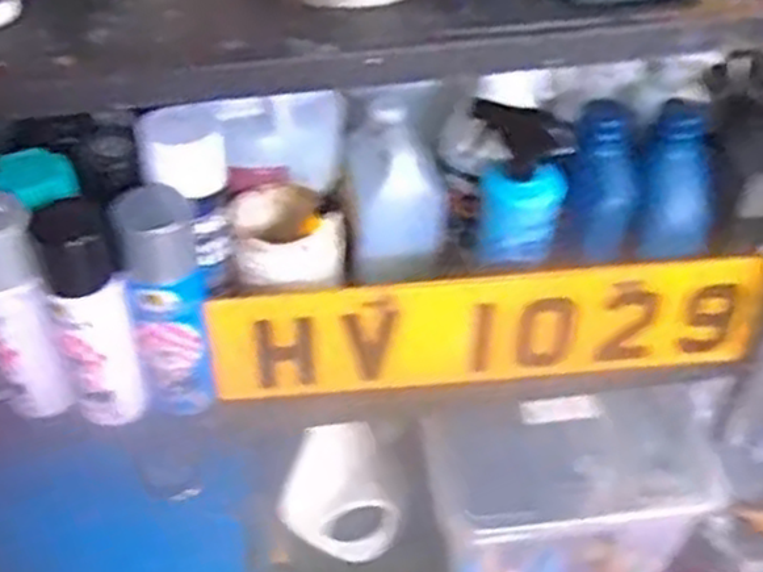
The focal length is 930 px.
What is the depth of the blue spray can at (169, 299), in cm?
79.8
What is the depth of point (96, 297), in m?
0.757
